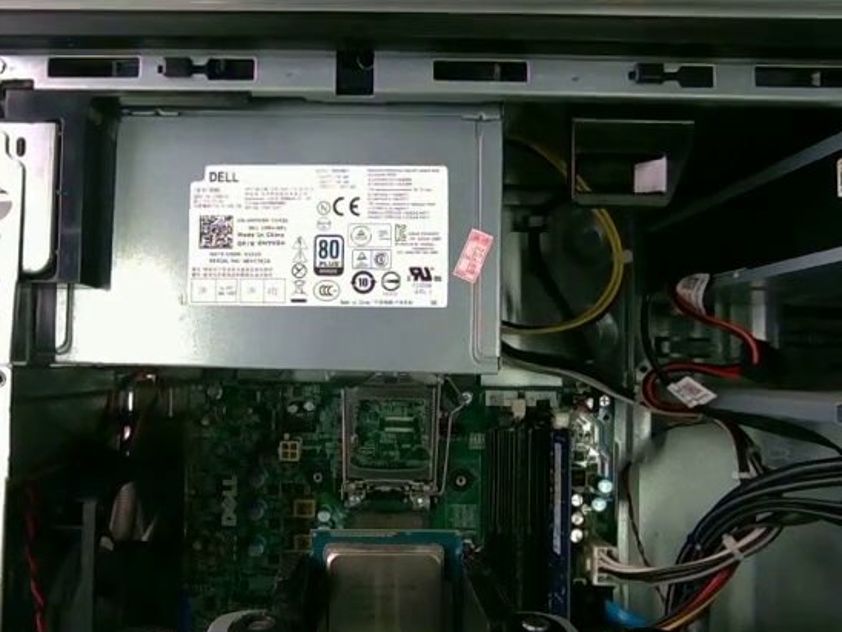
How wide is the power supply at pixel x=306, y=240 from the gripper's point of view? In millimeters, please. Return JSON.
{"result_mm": 106}

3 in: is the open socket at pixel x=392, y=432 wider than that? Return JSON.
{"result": false}

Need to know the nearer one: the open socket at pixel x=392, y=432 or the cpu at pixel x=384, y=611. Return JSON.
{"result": "cpu"}

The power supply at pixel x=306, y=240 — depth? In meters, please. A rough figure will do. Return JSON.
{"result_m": 0.18}

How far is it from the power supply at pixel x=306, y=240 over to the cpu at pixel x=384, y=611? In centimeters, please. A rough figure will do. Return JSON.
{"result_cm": 10}

